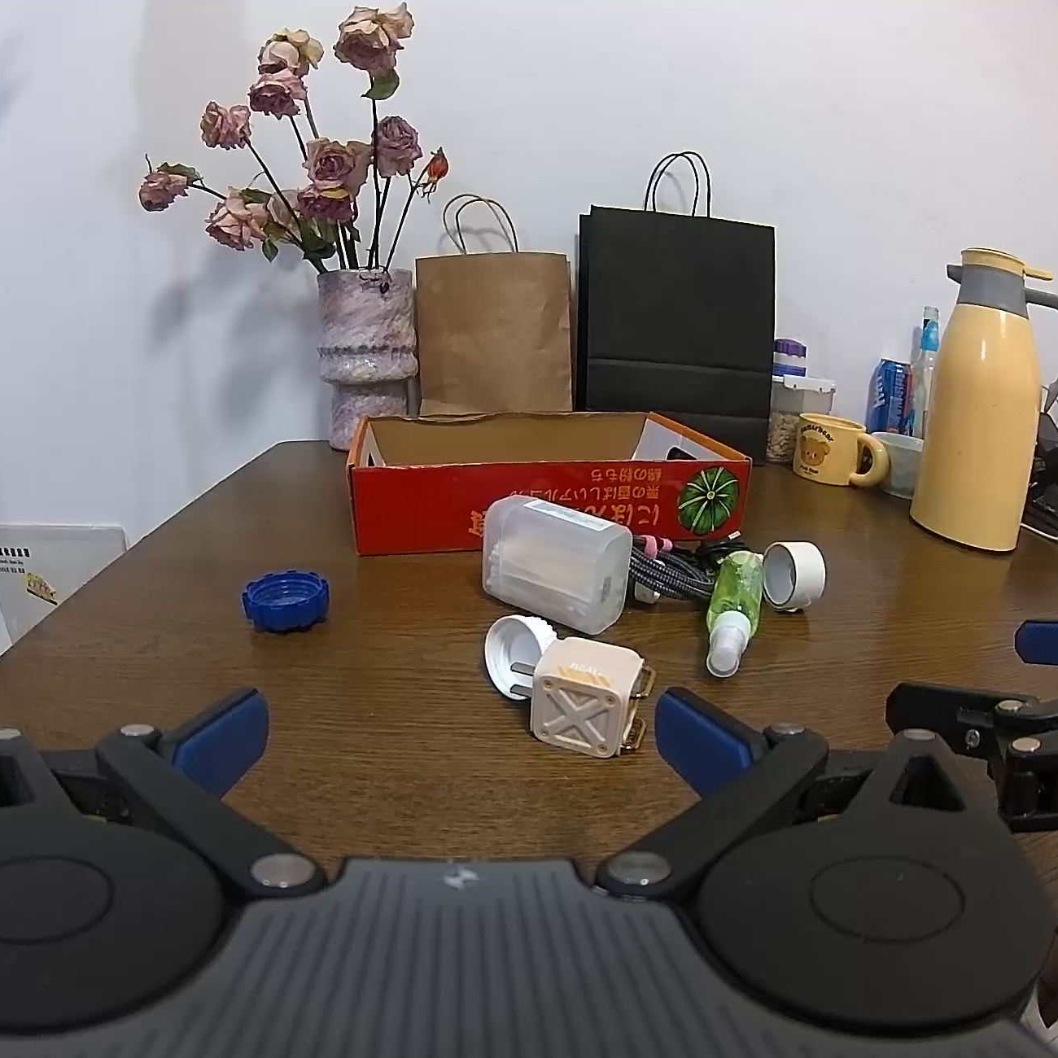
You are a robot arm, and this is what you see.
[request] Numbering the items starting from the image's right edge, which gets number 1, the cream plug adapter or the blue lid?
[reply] The cream plug adapter
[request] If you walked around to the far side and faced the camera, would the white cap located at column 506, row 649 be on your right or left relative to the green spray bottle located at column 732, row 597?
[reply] Right
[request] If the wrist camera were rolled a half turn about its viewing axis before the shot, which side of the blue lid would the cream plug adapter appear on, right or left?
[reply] Left
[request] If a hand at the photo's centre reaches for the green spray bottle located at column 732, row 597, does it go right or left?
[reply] Right
